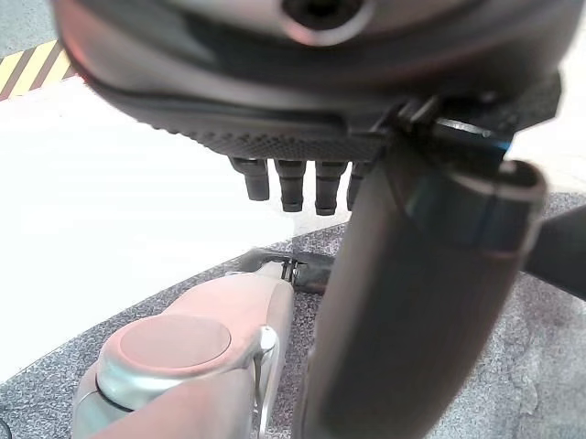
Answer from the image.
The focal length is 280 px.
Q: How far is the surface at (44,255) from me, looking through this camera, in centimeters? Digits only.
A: 48.8
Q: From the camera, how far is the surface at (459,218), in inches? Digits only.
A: 2.1
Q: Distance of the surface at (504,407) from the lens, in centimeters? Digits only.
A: 52.1
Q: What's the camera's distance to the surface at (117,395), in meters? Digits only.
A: 0.152
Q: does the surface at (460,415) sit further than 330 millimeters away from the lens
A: Yes.
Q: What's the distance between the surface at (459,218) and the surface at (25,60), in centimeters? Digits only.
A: 79.2
